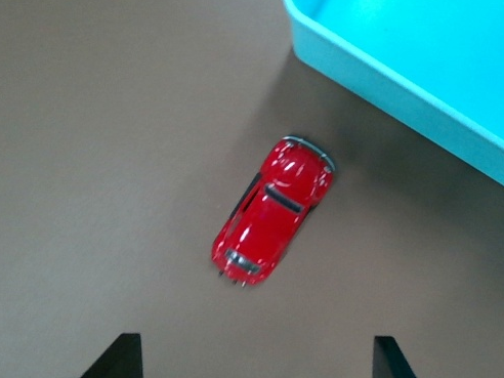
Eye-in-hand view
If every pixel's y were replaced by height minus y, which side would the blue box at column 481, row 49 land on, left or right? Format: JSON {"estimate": "right"}
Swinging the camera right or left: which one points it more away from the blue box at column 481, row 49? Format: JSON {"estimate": "left"}
